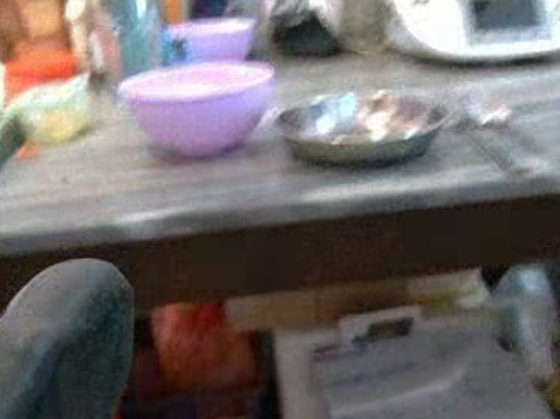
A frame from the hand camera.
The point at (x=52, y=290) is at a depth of 9 centimeters.
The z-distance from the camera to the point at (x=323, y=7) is 107 centimeters.
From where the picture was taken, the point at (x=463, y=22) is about 89 centimeters away.
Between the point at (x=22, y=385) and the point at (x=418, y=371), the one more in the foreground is the point at (x=22, y=385).
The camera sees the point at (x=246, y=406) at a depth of 114 centimeters.
